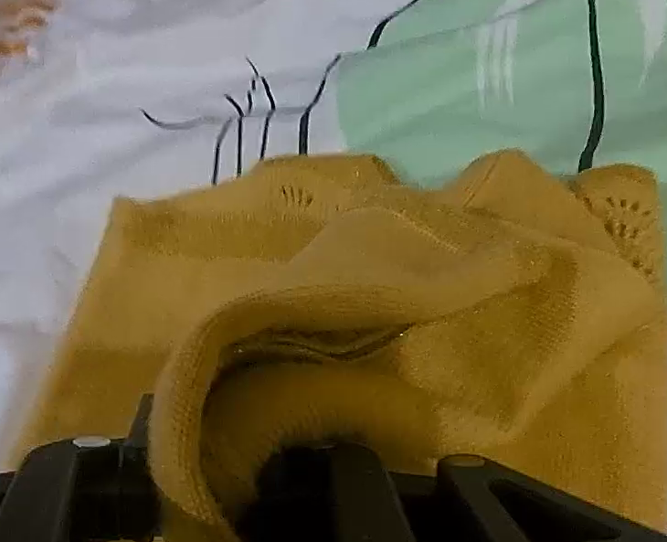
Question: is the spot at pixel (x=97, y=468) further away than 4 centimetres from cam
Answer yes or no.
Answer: yes

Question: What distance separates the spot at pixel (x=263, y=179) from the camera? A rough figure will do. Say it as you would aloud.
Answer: twenty-eight centimetres

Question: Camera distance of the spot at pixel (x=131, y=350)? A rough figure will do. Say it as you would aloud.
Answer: twenty-four centimetres

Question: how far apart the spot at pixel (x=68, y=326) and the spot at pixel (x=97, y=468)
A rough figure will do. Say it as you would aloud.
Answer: eighteen centimetres

